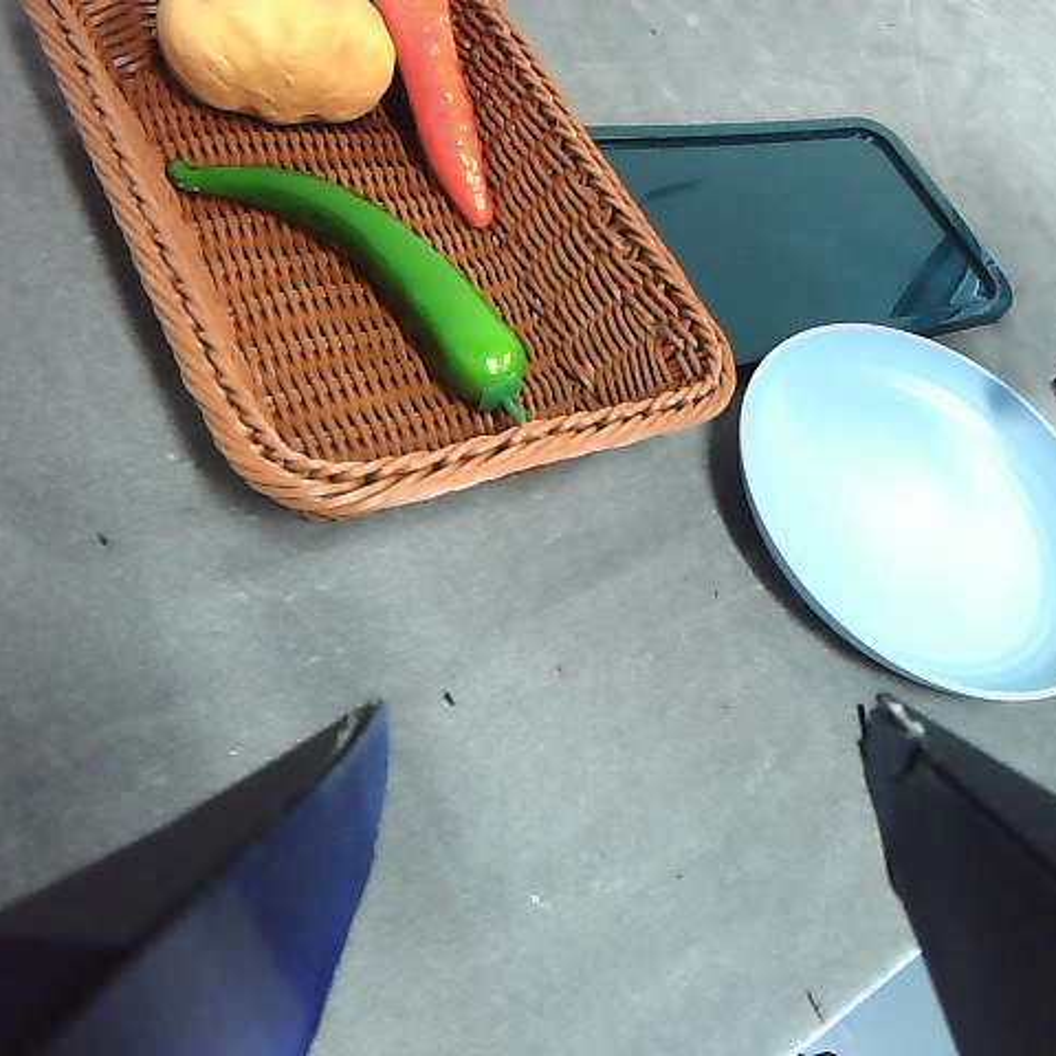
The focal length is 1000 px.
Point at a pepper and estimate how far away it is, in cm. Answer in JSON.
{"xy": [361, 247], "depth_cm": 38.6}
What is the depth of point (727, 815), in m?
0.35
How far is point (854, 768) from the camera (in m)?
0.38
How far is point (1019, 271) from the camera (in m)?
0.62
